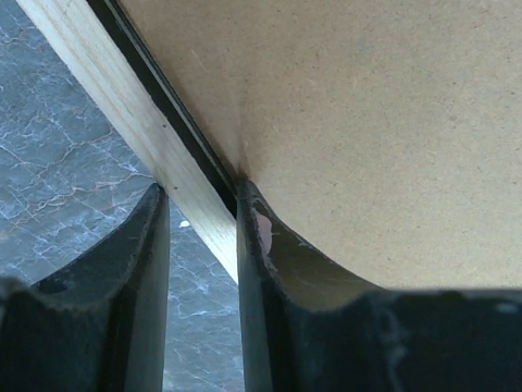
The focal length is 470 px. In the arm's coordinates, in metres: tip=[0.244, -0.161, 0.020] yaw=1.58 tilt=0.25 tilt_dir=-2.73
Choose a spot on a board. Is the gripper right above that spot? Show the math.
Board: pixel (415, 54)
Going straight down, the gripper lands at: (206, 170)
Offset right in the picture ~ 0.056 m
Offset up in the picture ~ 0.045 m
Picture right, in the arm's axes = (cos(yaw), sin(yaw)) = (cos(1.58), sin(1.58)) = (-0.009, 1.000)
Picture up, in the arm's axes = (-sin(yaw), cos(yaw)) = (-1.000, -0.009)
Move = offset right * picture right + offset up * picture up = 0.056 * (-0.009, 1.000) + 0.045 * (-1.000, -0.009) = (-0.046, 0.056) m
Target = tip + move = (0.244, -0.161) + (-0.046, 0.056) = (0.198, -0.105) m
Length of the move = sqrt((-0.046)**2 + 0.056**2) = 0.072 m
Lined up (within 0.02 m)? 0.072 >= 0.02, so no
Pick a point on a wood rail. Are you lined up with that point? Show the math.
Wood rail: pixel (67, 22)
Going straight down, the gripper lands at: (206, 170)
Offset right in the picture ~ -0.038 m
Offset up in the picture ~ 0.052 m
Picture right, in the arm's axes = (cos(yaw), sin(yaw)) = (cos(1.58), sin(1.58)) = (-0.009, 1.000)
Picture up, in the arm's axes = (-sin(yaw), cos(yaw)) = (-1.000, -0.009)
Move = offset right * picture right + offset up * picture up = -0.038 * (-0.009, 1.000) + 0.052 * (-1.000, -0.009) = (-0.052, -0.038) m
Target = tip + move = (0.244, -0.161) + (-0.052, -0.038) = (0.192, -0.199) m
Length of the move = sqrt((-0.052)**2 + (-0.038)**2) = 0.064 m
Lined up (within 0.02 m)? 0.064 >= 0.02, so no
